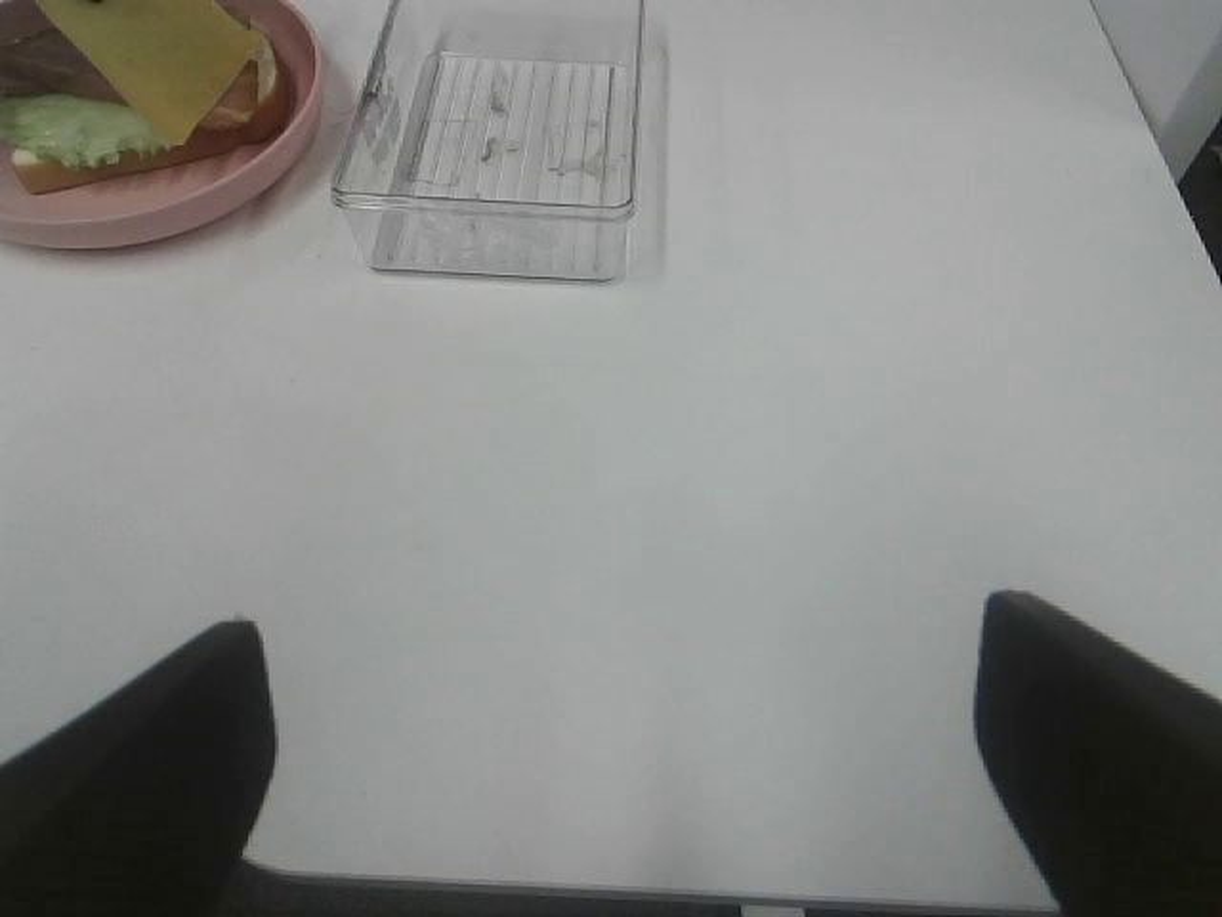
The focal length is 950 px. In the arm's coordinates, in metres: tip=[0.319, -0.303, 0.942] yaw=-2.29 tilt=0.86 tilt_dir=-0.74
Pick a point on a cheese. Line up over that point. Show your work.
Cheese: at (172, 56)
Going straight down, the gripper lands at: (581, 841)
Gap right in the picture ≈ -0.192 m
Gap up in the picture ≈ 0.339 m
Picture right, in the arm's axes = (cos(yaw), sin(yaw)) = (cos(-2.29), sin(-2.29)) = (-0.659, -0.752)
Picture up, in the arm's axes = (-sin(yaw), cos(yaw)) = (0.752, -0.659)
Move = gap right × picture right + gap up × picture up = -0.192 × (-0.659, -0.752) + 0.339 × (0.752, -0.659) = (0.381, -0.079) m
Target = tip + move = (0.319, -0.303) + (0.381, -0.079) = (0.700, -0.382) m
Distance to move = √(0.381² + (-0.079)²) = 0.389 m
Already lined up (within 0.02 m)? 0.389 ≥ 0.02, so no
